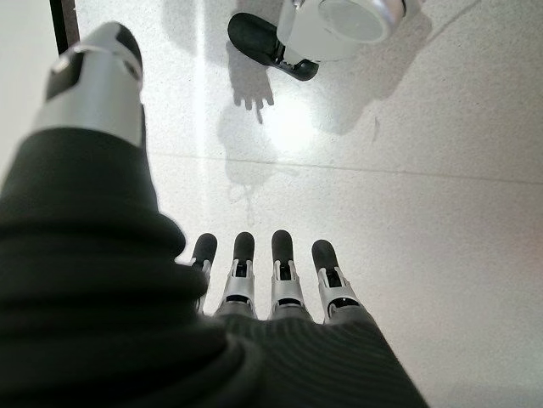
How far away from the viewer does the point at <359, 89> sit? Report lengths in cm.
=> 54.8 centimetres.
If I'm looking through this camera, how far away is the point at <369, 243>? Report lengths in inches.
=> 27.0 inches.
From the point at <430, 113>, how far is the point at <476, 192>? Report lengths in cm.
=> 23.3 centimetres.
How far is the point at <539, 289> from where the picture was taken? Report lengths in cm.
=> 74.5 centimetres.
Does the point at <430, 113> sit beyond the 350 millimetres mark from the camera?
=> Yes.
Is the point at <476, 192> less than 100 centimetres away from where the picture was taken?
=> Yes.
